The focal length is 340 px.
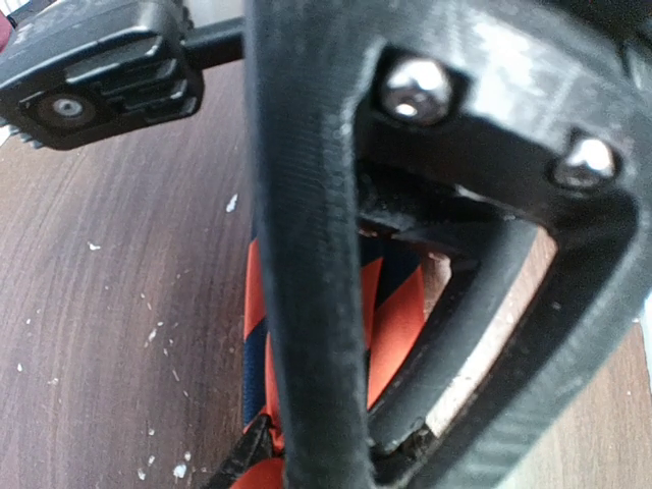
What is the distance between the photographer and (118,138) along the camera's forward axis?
161 millimetres

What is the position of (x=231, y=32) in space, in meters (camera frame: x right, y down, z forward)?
(-0.018, -0.040, 0.050)

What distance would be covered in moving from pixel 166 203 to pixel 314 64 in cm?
13.3

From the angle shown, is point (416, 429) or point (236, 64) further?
point (236, 64)

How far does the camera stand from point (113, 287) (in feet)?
0.39

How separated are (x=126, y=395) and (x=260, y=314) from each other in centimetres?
6.0

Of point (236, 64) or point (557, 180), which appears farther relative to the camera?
point (236, 64)

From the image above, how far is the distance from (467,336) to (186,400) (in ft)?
0.30

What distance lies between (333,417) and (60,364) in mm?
133

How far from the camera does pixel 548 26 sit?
0.083 feet

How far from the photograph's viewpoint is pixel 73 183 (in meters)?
0.15

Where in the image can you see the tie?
(399, 311)

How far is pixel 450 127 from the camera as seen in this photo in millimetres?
32

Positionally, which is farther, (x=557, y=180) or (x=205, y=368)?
(x=205, y=368)

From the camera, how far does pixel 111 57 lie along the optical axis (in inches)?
1.63

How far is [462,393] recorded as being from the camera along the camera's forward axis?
0.336 ft

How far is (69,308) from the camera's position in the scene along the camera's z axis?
0.12 meters

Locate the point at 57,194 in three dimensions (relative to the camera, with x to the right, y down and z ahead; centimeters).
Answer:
(-15.2, -3.3, 14.4)
